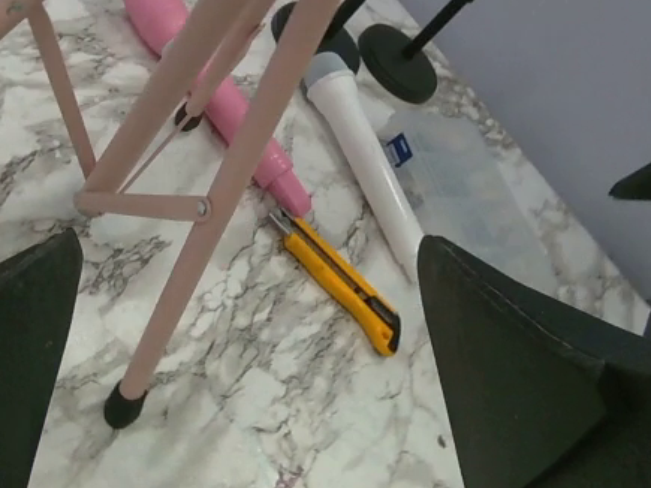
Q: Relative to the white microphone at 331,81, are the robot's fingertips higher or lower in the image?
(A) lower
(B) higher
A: A
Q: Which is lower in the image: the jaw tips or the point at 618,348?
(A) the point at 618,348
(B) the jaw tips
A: A
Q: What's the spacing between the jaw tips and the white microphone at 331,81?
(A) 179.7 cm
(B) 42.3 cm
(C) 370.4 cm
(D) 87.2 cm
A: B
